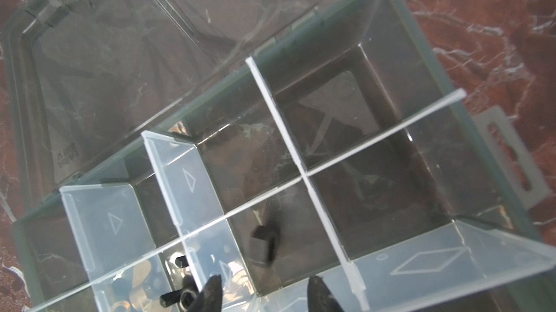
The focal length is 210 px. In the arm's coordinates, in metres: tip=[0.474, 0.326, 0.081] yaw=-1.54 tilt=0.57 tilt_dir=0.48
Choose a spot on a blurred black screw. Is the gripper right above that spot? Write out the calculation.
Blurred black screw: at (267, 242)
Spot straight below the gripper: (282, 242)
Offset right in the picture ≈ -0.008 m
Offset up in the picture ≈ 0.002 m
Picture right, in the arm's axes = (cos(yaw), sin(yaw)) = (cos(-1.54), sin(-1.54)) = (0.031, -1.000)
Picture up, in the arm's axes = (-sin(yaw), cos(yaw)) = (1.000, 0.031)
Move = offset right * picture right + offset up * picture up = -0.008 * (0.031, -1.000) + 0.002 * (1.000, 0.031) = (0.002, 0.008) m
Target = tip + move = (0.474, 0.326) + (0.002, 0.008) = (0.476, 0.334) m
Distance to move = sqrt(0.002^2 + 0.008^2) = 0.008 m
Lined up (within 0.02 m)? 0.008 < 0.02, so yes
